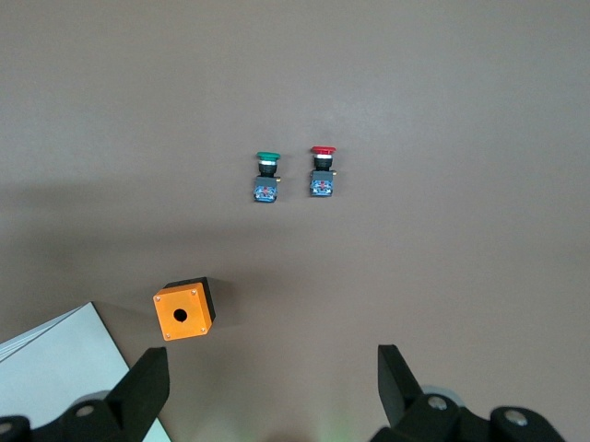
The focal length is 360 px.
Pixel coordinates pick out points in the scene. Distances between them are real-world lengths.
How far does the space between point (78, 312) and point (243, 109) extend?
428 millimetres

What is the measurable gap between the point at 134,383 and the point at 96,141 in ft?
1.862

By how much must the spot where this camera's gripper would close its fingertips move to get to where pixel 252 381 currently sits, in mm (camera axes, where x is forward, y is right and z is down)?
(487, -71, 232)

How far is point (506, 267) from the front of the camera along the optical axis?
611mm

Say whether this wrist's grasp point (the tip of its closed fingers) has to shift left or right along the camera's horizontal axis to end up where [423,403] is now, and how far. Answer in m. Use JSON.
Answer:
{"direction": "right", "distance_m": 0.048}

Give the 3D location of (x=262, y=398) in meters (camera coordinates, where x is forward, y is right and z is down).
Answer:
(0.656, -0.064, 0.326)

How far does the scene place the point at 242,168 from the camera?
0.586 m

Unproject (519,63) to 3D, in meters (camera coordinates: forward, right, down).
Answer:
(0.555, 0.349, -0.251)

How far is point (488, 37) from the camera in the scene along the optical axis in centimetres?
54.9

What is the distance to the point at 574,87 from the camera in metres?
0.560

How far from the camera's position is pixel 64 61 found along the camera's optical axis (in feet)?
1.835

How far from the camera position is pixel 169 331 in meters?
0.569

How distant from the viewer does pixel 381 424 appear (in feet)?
2.180

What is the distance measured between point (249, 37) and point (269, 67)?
0.180ft

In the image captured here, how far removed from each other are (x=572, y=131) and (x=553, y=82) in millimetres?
85

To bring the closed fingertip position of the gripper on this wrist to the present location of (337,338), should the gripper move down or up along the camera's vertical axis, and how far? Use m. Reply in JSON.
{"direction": "down", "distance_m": 0.147}

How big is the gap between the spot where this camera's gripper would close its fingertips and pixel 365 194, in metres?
0.458

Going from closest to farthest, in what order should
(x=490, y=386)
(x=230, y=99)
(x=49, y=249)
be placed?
(x=230, y=99)
(x=49, y=249)
(x=490, y=386)

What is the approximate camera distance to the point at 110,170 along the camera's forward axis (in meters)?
0.588

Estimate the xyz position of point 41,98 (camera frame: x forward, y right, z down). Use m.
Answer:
(0.569, -0.411, -0.201)

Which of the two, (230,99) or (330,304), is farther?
(330,304)

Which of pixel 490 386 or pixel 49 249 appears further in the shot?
pixel 490 386

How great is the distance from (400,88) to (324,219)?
9.49 inches

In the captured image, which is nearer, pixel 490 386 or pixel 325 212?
pixel 325 212

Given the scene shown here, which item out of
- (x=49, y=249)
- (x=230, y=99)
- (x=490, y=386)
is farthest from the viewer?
(x=490, y=386)

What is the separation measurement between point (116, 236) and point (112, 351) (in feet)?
0.668

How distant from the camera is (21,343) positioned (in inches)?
22.13
